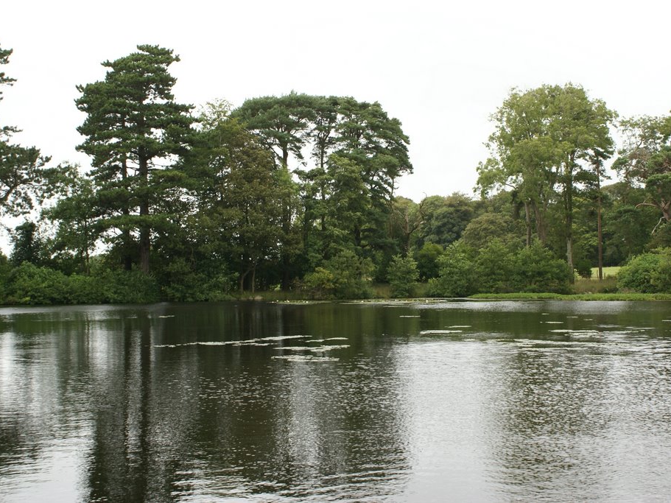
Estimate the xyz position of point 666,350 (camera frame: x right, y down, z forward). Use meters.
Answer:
(8.19, 2.44, 15.62)

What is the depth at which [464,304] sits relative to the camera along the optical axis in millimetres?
41984

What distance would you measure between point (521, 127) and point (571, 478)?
60439 millimetres

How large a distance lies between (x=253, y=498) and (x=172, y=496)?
0.76 meters

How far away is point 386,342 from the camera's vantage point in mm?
18223

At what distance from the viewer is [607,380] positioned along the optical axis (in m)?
11.6

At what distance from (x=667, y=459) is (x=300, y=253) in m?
50.6

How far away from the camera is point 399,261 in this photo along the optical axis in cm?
5636

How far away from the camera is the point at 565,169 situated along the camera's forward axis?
199ft

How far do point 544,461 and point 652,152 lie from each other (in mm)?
64265

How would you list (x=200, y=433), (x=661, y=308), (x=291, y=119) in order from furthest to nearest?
(x=291, y=119) > (x=661, y=308) > (x=200, y=433)

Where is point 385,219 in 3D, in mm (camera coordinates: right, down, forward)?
(4870, -3080, 62035)

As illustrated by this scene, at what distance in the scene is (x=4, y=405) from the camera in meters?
10.3

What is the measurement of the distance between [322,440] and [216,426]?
164 cm

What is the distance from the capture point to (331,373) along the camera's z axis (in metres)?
12.8

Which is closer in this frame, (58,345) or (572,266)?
(58,345)

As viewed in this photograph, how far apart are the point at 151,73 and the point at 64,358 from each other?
129ft

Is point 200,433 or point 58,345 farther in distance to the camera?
point 58,345

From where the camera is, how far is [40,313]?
116ft

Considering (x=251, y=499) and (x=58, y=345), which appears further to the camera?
(x=58, y=345)

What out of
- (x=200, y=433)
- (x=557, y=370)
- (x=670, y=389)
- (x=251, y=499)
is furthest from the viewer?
(x=557, y=370)

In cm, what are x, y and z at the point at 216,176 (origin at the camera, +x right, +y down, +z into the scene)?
(-1022, -644, 5501)

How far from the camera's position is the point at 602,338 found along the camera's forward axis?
1851cm
